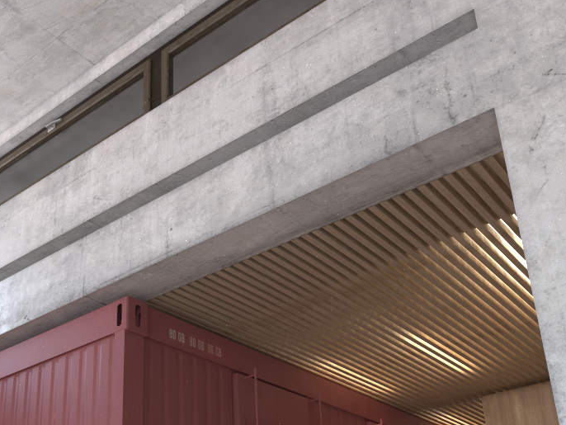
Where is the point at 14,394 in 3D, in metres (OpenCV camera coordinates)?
(-1.86, 1.24, 4.84)

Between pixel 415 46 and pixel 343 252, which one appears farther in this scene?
pixel 343 252

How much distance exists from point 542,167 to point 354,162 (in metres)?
0.93

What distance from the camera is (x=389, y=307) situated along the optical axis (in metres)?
5.00

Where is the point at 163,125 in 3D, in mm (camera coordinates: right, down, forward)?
(-754, -535, 4719)

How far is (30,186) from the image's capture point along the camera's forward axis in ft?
18.5

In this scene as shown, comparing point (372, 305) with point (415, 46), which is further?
point (372, 305)

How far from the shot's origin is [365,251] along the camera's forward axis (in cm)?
429

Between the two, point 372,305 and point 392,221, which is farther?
point 372,305

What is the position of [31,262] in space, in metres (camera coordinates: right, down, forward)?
(-1.84, 0.36, 5.28)

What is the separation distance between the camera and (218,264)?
14.1 ft

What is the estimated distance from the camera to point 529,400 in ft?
21.2

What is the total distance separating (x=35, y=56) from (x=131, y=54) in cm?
73

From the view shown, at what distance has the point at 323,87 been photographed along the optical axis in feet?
13.0

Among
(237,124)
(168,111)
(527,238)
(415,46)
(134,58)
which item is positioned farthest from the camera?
(134,58)

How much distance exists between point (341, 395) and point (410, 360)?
70cm

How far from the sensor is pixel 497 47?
3373 mm

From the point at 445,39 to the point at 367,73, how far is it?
41 centimetres

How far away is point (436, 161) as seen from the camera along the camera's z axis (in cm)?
356

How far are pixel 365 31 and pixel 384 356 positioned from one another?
2.83m

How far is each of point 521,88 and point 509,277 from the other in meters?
1.88

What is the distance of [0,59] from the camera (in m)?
5.43

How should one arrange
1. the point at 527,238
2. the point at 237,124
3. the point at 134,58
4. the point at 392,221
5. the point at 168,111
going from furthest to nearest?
the point at 134,58
the point at 168,111
the point at 237,124
the point at 392,221
the point at 527,238
